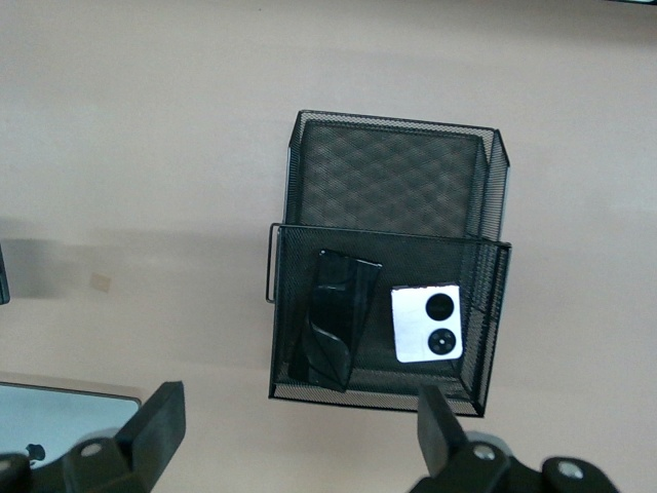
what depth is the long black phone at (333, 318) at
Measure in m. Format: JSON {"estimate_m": 0.448}
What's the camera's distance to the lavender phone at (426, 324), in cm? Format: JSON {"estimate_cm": 44.3}
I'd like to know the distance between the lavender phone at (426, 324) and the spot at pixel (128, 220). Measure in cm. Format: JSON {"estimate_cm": 44.0}
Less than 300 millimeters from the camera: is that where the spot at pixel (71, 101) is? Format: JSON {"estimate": false}
